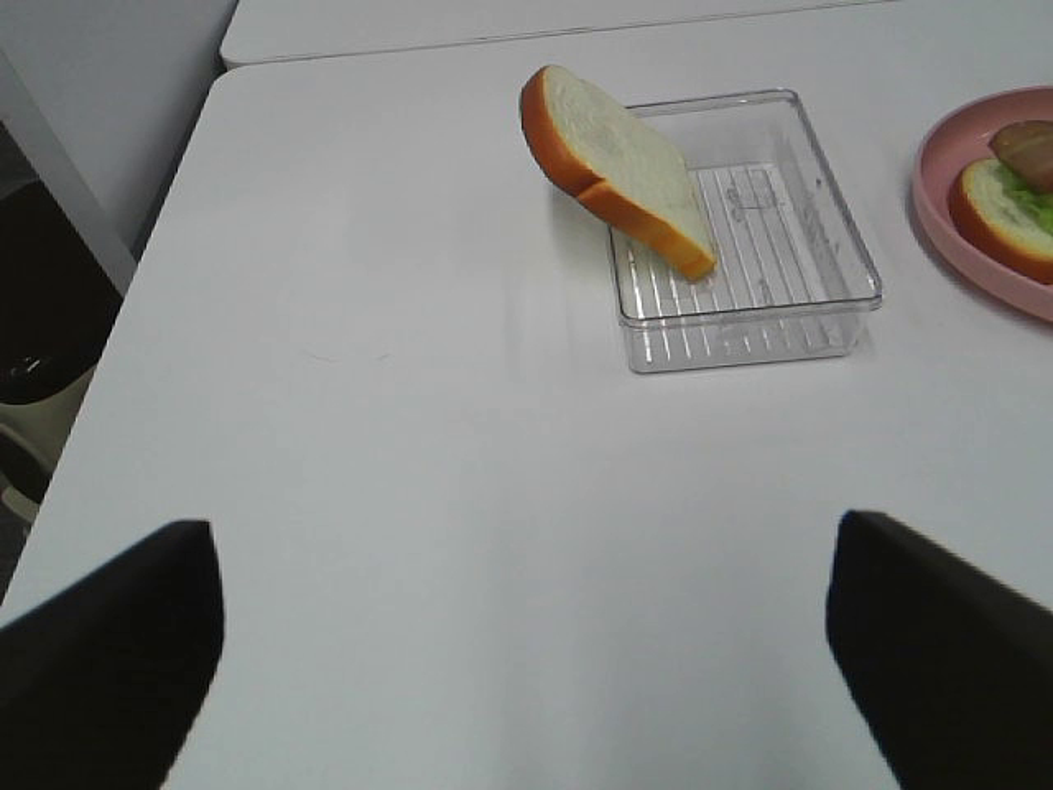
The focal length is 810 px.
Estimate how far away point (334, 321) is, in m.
0.49
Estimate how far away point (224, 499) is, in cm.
41.8
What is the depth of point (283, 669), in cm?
35.9
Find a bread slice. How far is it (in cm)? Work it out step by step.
Pixel: (594, 148)
Edge pixels: (521, 95), (711, 236)
Size in the image = √((711 - 521)² + (236 - 95)²) = 237 px
Actual size ≈ 13.9 cm
Depth = focal length × actual size / size in the image = 810 × 13.9 / 237 = 47.5 cm
